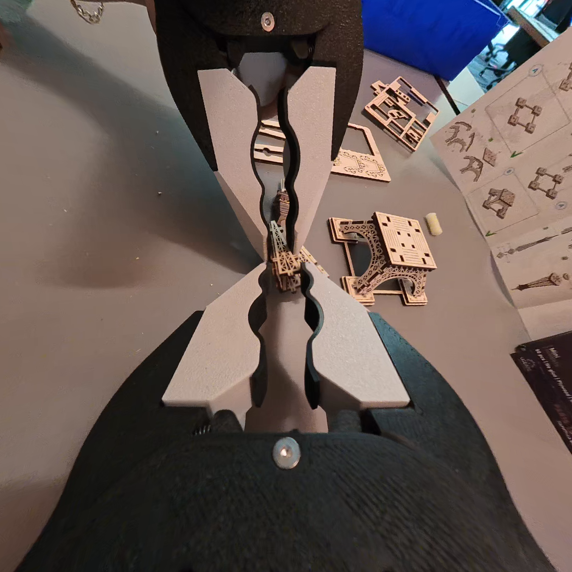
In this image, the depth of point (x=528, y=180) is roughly 0.27 m.
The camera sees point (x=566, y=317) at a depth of 0.24 m.
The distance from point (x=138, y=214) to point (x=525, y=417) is 0.35 m.
